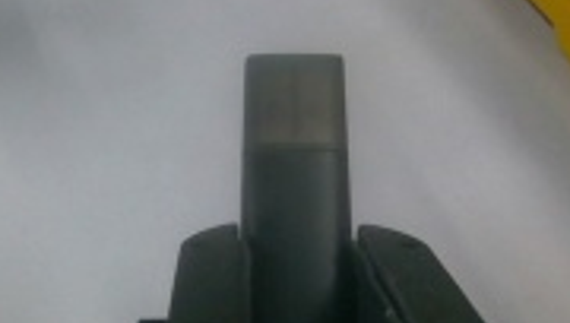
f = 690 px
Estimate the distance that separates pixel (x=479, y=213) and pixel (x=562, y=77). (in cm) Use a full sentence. The distance of pixel (x=479, y=213) from pixel (x=562, y=77) is about 8.8 cm.
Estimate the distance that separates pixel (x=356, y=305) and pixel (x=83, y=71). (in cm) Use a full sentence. The distance of pixel (x=356, y=305) from pixel (x=83, y=71) is about 26.8 cm.
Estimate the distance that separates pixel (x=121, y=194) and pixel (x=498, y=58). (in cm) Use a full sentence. The distance of pixel (x=121, y=194) from pixel (x=498, y=58) is about 18.3 cm.
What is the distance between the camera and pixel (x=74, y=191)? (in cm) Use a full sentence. The z-distance from the camera to pixel (x=74, y=191) is 28.7 cm.
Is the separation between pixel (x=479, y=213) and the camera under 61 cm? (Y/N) Y
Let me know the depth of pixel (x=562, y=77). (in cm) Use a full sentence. Pixel (x=562, y=77) has a depth from the camera of 32.1 cm.
